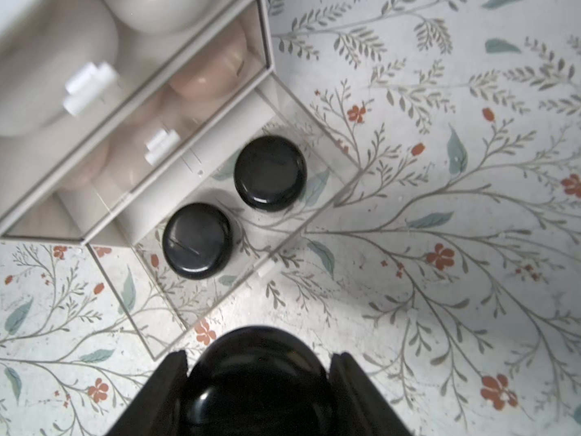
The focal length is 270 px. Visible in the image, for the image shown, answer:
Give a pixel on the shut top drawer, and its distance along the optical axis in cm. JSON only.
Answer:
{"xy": [85, 87], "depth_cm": 8.2}

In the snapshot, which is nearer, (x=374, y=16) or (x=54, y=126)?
(x=54, y=126)

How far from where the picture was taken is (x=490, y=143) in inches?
7.80

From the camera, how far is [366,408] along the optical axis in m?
0.07

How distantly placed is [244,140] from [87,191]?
0.11m

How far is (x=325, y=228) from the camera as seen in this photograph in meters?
0.20

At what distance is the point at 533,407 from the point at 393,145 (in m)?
0.16

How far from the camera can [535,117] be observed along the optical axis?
0.654ft

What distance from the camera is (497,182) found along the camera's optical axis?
0.19 meters

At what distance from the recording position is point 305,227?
196 mm

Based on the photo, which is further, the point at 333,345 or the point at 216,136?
the point at 216,136

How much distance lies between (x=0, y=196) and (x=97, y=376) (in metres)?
0.15

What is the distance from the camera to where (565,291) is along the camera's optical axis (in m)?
0.18

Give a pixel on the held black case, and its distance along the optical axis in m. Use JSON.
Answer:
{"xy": [258, 394], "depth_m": 0.083}

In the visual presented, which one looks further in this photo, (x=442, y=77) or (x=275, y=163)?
(x=442, y=77)

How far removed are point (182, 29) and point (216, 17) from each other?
0.01 meters

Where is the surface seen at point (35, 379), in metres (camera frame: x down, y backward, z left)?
(0.114, -0.189, 0.192)

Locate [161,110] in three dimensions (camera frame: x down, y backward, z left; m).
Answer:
(-0.061, -0.156, 0.078)

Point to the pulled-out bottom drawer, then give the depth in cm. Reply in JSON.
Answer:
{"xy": [323, 173], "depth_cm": 20.1}

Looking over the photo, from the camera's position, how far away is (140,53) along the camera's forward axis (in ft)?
0.34
